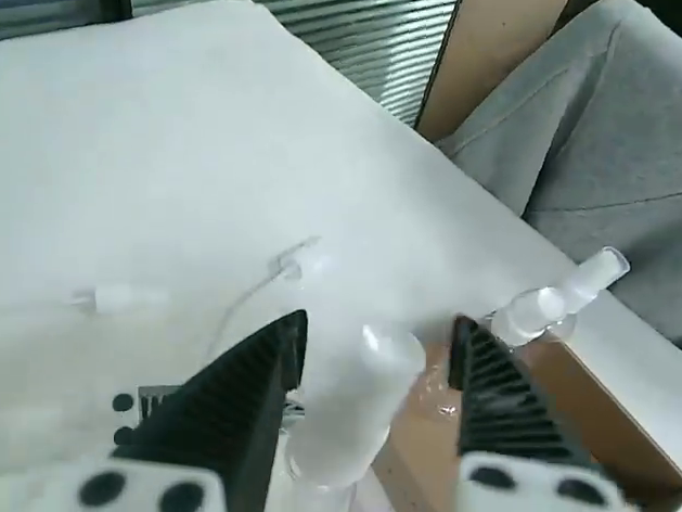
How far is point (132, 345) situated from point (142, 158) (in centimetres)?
19.2

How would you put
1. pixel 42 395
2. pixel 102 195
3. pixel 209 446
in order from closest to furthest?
pixel 209 446
pixel 42 395
pixel 102 195

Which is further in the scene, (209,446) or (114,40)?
(114,40)

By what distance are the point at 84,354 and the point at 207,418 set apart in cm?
29.0

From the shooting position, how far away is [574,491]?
0.239 ft

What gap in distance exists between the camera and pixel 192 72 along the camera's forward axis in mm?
547

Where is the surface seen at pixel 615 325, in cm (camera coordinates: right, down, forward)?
(24.5, 6.2, 43.5)

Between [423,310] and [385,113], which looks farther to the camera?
[385,113]

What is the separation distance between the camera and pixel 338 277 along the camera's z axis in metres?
0.410

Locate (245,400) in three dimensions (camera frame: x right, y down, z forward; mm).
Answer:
(-19, 29, 97)

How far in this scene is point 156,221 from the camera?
415mm

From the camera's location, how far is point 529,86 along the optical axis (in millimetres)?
450

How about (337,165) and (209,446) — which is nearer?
(209,446)

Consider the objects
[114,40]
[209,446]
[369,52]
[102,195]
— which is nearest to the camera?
[209,446]

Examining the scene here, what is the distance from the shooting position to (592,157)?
1.402ft

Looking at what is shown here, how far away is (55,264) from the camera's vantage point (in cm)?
37.6

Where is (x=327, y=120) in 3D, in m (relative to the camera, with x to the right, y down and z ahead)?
(-0.014, -0.148, 0.537)

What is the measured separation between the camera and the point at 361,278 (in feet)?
1.357

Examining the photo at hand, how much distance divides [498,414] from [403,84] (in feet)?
3.552

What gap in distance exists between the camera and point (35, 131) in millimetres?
453

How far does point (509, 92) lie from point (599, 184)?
0.406 feet

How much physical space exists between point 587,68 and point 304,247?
0.900ft

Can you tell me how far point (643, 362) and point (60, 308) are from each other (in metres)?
0.466
